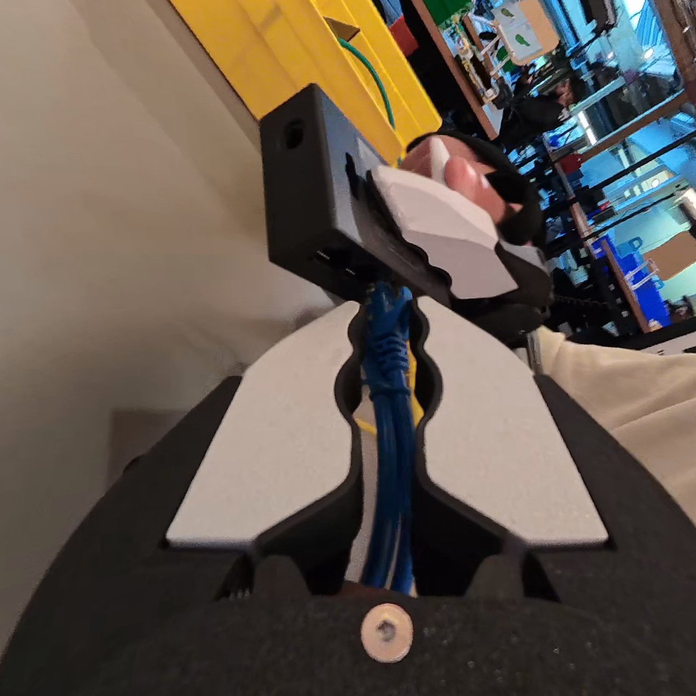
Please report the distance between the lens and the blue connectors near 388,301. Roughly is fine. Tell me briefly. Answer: About 14 centimetres from the camera.
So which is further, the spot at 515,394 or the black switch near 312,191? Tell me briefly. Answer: The black switch near 312,191 is further.
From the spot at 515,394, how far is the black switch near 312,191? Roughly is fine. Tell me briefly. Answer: About 8 centimetres.
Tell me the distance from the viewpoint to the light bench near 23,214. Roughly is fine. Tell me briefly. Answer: The camera is 21 centimetres from the light bench near 23,214.
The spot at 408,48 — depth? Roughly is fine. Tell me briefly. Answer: The depth is 309 centimetres.
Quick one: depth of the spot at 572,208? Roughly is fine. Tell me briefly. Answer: Estimated at 324 centimetres.
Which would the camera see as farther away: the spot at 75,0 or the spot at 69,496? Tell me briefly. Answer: the spot at 75,0
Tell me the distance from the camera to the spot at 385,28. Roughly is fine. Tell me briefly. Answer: Around 47 centimetres.
